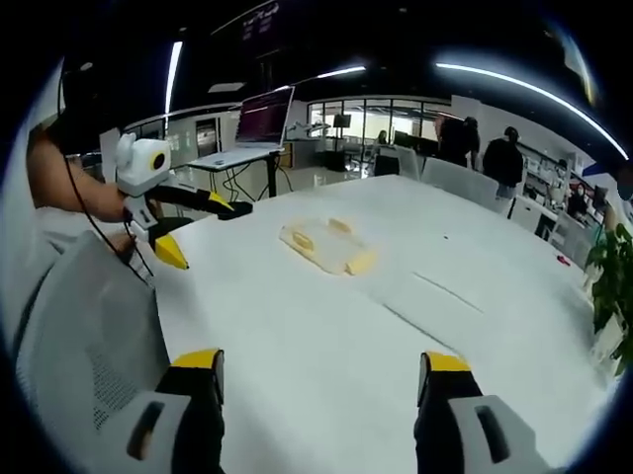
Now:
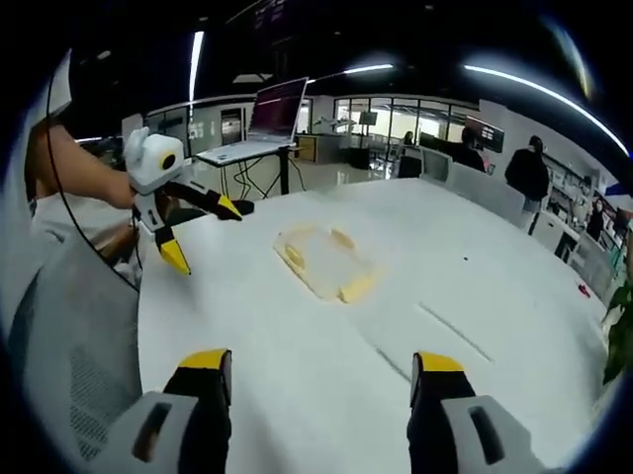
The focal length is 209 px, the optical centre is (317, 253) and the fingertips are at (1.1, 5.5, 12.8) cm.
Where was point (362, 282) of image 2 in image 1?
[362, 258]
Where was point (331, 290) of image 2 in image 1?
[339, 266]
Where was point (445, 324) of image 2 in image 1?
[440, 287]
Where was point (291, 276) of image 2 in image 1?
[299, 259]
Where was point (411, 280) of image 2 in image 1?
[405, 256]
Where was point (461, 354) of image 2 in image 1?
[457, 309]
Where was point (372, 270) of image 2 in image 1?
[369, 249]
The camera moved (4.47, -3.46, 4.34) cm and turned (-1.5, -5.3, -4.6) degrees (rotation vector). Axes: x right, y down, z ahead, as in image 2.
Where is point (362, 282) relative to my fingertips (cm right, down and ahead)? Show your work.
Match in image 1: (362, 258)
Lens distortion: small
Without the rotation = (362, 258) rotated by (1.5, 5.3, 4.6) degrees = (382, 257)
Disparity in y = 257 - 282 = -25 px
Pixels from centre = 257 - 253 = 4 px
Depth = (focal length * move down - pixels from centre * move ahead) / disparity = (209 * (-3.46) - 4 * 4.34) / (-25) = (-723.14 - 17.36) / (-25) = -740.5 / (-25) = 29.6 cm
Right of the camera ≈ 6.5 cm
Down from the camera ≈ 4.3 cm
From the fingertips = (right, down, depth) - fingertips = (6.5, 4.3, 29.6) - (1.1, 5.5, 12.8) = (5.4, -1.2, 16.8) cm
Between the fingers? no
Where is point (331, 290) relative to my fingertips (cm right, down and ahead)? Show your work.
Match in image 1: (339, 266)
Lens distortion: small
Without the rotation = (339, 266) rotated by (1.5, 5.3, 4.6) degrees = (358, 263)
Disparity in x = 358 - 331 = 27 px
Pixels from centre = 358 - 317 = 41 px
Depth = (focal length * move right - pixels from centre * move ahead) / disparity = (209 * 4.47 - 41 * 4.34) / 27 = (934.23 - 177.94) / 27 = 756.29 / 27 = 28.0 cm
Right of the camera ≈ 2.0 cm
Down from the camera ≈ 5.1 cm
From the fingertips = (right, down, depth) - fingertips = (2.0, 5.1, 28.0) - (1.1, 5.5, 12.8) = (0.9, -0.4, 15.2) cm
Between the fingers? no
